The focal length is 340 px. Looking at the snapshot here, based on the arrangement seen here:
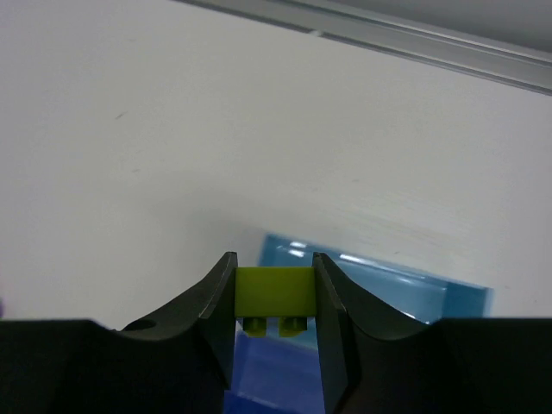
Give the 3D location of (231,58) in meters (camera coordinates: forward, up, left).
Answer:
(0.371, 0.168, 0.056)

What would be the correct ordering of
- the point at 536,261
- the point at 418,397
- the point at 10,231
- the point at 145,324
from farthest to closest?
the point at 10,231
the point at 536,261
the point at 145,324
the point at 418,397

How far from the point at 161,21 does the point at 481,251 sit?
421 mm

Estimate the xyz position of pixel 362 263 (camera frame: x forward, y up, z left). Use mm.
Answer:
(314, -49, -74)

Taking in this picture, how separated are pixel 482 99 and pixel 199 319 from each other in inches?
14.34

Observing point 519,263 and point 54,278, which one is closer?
point 519,263

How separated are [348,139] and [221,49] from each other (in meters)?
0.176

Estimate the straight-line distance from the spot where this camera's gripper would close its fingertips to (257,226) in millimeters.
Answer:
186

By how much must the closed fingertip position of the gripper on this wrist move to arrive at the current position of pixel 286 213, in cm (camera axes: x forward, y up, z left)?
(18.4, 1.9, -0.7)

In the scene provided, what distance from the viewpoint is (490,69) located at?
34.8 centimetres

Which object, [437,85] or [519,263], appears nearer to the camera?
[519,263]

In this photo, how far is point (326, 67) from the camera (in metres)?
0.358

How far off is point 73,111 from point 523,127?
474 millimetres

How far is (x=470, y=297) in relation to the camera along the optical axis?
0.253m

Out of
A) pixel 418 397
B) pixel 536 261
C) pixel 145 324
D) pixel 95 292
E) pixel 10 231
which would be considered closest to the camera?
pixel 418 397

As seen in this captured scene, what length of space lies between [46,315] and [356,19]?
0.456 m

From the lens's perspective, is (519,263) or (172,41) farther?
(172,41)

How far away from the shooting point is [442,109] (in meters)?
0.337

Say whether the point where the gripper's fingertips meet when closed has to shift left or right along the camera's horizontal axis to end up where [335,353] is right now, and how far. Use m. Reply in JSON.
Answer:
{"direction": "right", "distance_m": 0.017}

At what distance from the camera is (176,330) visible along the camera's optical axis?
0.218 ft

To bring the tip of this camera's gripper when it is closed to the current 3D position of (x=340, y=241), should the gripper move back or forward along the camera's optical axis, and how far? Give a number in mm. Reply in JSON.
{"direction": "forward", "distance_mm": 174}

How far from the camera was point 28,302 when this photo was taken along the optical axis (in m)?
0.344

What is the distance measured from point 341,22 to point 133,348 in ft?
1.350

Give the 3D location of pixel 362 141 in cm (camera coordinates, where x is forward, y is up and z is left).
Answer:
(33.9, 6.9, -8.0)

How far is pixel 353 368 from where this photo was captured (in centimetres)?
7.2

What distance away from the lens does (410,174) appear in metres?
0.328

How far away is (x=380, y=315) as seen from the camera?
80mm
